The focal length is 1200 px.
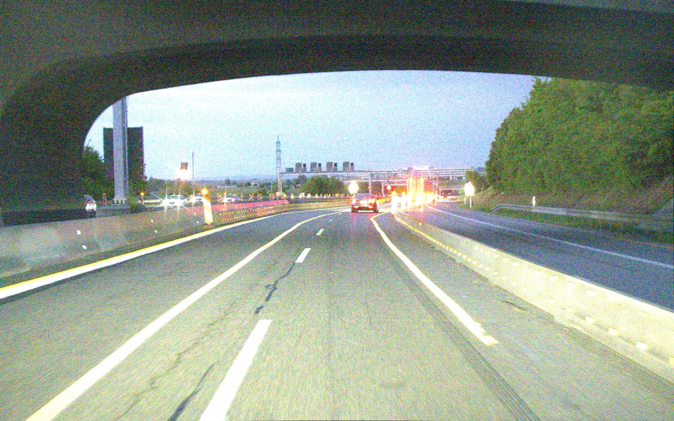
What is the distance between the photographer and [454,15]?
36.7 meters

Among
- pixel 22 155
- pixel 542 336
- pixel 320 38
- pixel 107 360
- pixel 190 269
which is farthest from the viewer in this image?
pixel 320 38

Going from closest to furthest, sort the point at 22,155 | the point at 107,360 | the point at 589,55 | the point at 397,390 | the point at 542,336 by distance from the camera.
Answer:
the point at 397,390
the point at 107,360
the point at 542,336
the point at 22,155
the point at 589,55

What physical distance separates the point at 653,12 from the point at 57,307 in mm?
27986

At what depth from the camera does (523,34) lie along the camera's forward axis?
124ft

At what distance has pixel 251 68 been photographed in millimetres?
41310

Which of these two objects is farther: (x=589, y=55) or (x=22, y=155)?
(x=589, y=55)

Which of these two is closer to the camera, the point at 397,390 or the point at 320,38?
the point at 397,390

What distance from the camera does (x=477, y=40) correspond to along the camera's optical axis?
38.1m

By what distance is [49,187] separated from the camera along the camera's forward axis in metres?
34.9

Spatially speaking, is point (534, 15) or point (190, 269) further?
point (534, 15)

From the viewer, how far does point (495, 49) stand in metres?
45.6

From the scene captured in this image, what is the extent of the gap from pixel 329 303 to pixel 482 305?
78.8 inches

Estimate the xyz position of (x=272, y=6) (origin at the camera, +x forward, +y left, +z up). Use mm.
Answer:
(34151, 1755, 5652)

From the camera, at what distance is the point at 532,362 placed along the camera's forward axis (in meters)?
10.6

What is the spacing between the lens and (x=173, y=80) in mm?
40306

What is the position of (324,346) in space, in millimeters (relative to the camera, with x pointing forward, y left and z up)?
(11548, 95, -1339)

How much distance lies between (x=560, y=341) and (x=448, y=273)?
9764 mm

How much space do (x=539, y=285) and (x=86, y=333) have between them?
6.47m

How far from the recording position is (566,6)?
36800 mm

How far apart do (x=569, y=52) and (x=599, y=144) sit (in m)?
30.2

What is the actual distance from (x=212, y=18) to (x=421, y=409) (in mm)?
26139

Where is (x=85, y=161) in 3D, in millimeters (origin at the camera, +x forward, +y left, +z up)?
(39389, 8163, 1458)
